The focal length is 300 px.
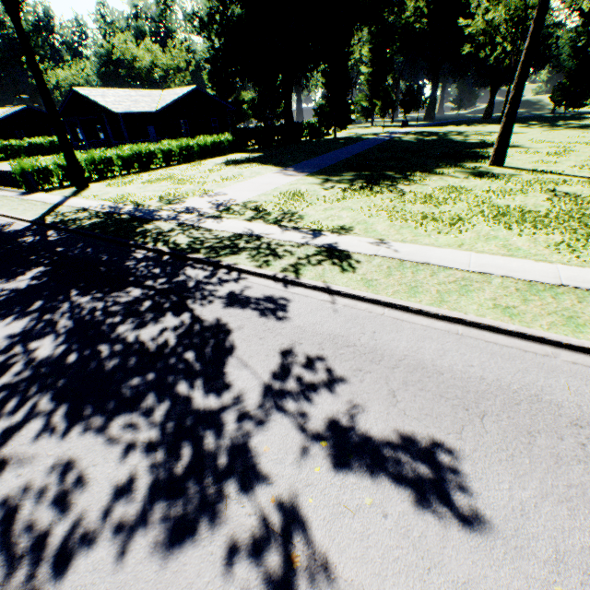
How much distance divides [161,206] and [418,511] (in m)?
15.3

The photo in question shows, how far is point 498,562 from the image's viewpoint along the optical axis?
2.63 m

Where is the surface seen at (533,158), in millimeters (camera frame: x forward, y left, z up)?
(20219, -16333, 9383)

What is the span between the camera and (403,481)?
3.24 metres

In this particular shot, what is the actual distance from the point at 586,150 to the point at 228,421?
30989mm

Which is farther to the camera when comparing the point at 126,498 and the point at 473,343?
the point at 473,343

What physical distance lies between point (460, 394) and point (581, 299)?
3875 millimetres

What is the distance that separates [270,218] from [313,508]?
10.2 metres

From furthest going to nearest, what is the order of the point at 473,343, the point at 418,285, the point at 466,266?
1. the point at 466,266
2. the point at 418,285
3. the point at 473,343

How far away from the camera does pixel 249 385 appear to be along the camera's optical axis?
178 inches

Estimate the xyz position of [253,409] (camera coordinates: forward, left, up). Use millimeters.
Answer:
(4137, 575, -1609)

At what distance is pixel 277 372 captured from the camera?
4707 millimetres

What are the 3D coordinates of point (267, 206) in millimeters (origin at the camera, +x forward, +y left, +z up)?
(13375, 1233, 4033)

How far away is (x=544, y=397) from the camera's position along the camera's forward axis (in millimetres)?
4059

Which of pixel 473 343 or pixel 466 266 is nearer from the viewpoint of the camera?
pixel 473 343

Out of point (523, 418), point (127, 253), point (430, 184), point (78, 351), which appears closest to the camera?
point (523, 418)

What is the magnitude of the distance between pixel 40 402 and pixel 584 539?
267 inches

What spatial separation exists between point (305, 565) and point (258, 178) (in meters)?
19.6

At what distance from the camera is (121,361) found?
16.8 ft

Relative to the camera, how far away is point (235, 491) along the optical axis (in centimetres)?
324

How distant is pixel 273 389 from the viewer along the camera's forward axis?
443 centimetres

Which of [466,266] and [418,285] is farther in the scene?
[466,266]

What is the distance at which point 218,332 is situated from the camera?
5691 mm
